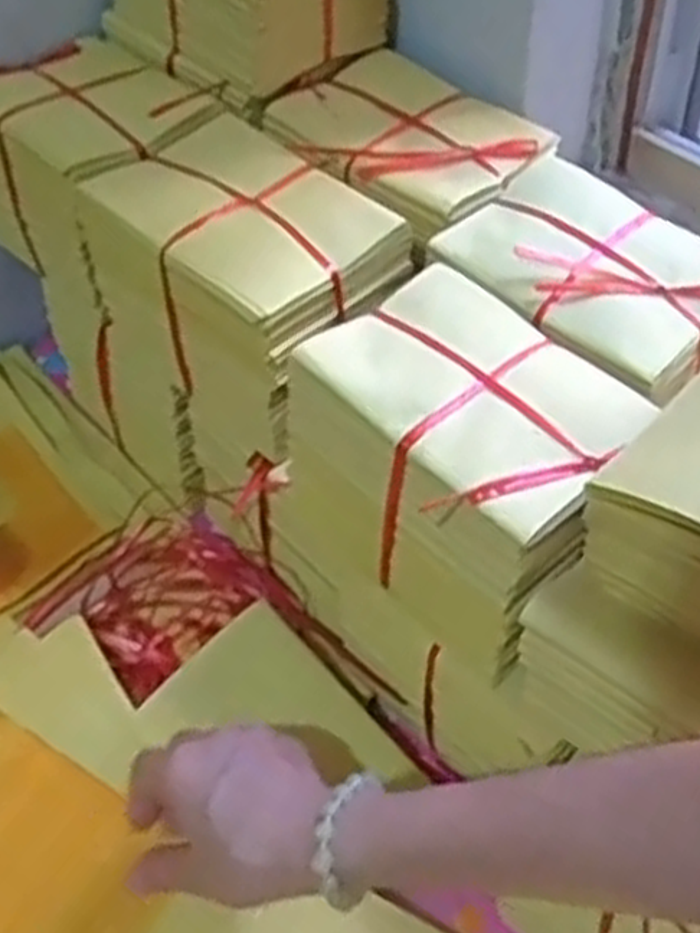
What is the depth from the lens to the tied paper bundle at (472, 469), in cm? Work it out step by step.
Edges: (294, 354), (580, 545)
Actual span across the view ≈ 19.1 cm
Apparent span = √((580 - 294)² + (545 - 354)²) = 344 px
Focal length ≈ 1110 px
Depth = focal length · actual span / apparent span = 1110 · 19.1 / 344 = 61.6 cm
